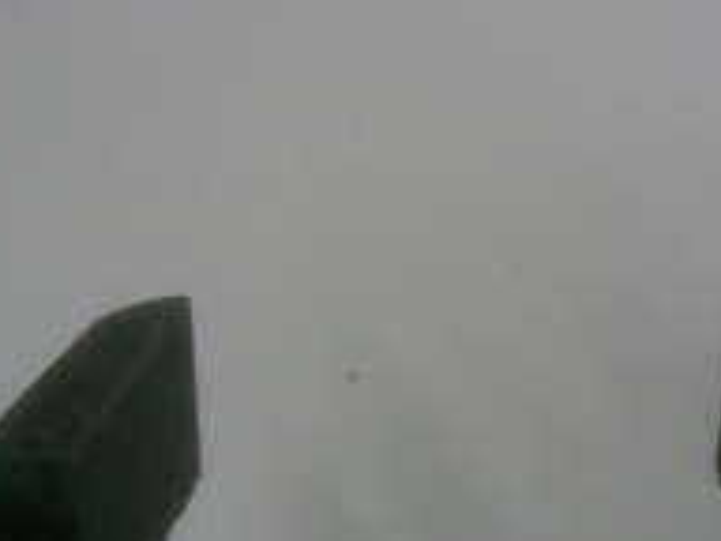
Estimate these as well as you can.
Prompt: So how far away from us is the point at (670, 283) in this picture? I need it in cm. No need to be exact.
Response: 23

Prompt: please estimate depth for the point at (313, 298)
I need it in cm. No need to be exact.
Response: 22

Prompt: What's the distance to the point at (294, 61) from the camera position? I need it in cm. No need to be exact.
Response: 28

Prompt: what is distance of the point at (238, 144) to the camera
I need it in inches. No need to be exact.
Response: 10

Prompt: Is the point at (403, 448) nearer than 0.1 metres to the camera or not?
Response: No

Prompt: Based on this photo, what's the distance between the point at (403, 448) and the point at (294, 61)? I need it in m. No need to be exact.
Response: 0.14

